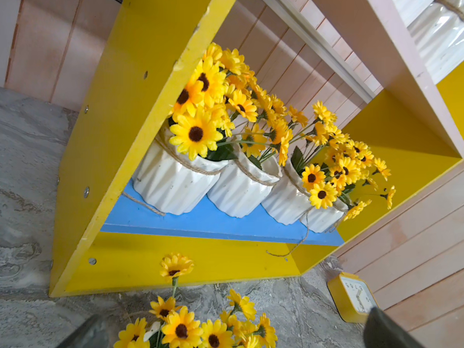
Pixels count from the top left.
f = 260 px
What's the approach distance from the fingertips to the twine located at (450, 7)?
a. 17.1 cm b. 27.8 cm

b.

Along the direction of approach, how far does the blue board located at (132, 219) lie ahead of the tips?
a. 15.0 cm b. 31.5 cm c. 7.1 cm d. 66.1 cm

a.

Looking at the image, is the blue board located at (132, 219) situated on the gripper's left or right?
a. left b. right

a.

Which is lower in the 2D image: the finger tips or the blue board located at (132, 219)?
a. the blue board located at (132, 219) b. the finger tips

b.

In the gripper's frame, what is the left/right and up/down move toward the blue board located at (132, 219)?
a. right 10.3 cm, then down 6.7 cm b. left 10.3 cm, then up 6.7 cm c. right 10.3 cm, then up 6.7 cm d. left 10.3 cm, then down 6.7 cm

d.

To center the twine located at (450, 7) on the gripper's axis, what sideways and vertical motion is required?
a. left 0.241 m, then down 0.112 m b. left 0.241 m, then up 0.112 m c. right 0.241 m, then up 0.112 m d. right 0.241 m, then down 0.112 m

c.

